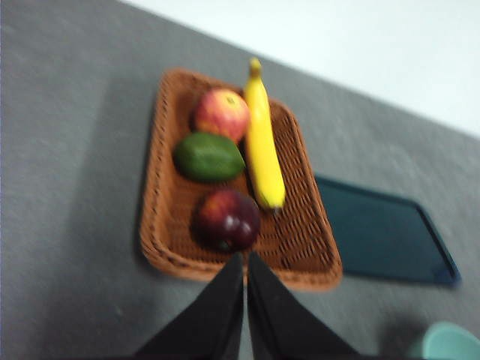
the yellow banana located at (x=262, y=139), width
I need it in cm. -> about 3.6cm
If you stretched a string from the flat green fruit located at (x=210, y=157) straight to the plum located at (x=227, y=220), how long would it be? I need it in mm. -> about 82mm
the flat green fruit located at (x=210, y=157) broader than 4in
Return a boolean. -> false
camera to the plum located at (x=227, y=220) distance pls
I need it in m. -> about 0.316m
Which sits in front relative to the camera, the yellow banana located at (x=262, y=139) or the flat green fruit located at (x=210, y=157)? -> the flat green fruit
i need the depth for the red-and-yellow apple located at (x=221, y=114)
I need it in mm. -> about 401mm
